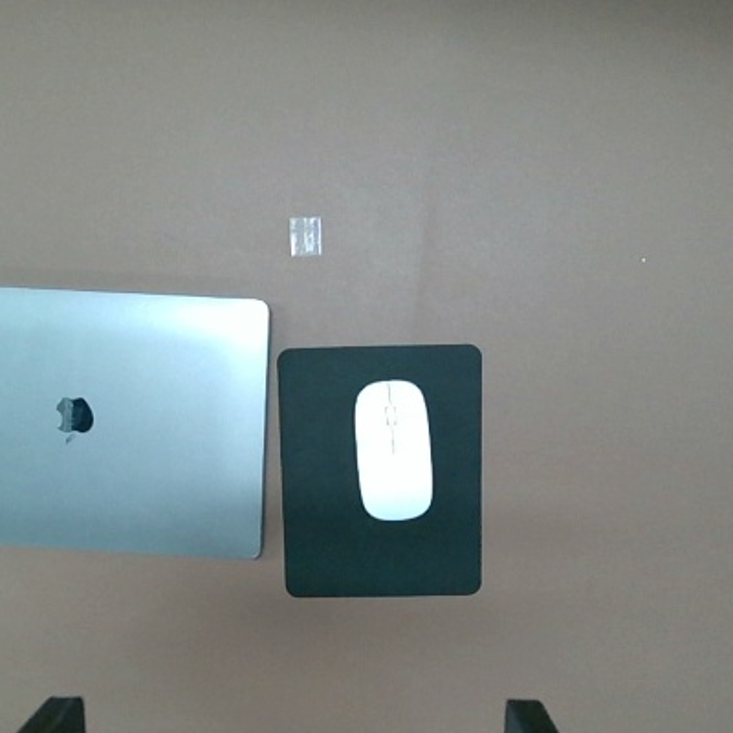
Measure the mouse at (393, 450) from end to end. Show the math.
True size ≈ 11.5 cm
Opposite edges: (388, 380), (398, 520)
Size in pixels = √((398 − 388)² + (520 − 380)²) = 140 px
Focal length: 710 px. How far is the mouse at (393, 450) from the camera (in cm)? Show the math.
Depth = focal length × true size / size in pixels = 710 × 11.5 / 140 = 58.3 cm
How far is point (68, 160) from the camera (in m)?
0.555
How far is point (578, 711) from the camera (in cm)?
60.6
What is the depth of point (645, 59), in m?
0.533
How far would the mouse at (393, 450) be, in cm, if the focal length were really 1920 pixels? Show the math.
Depth = focal length × true size / size in pixels = 1920 × 11.5 / 140 = 157.7 cm
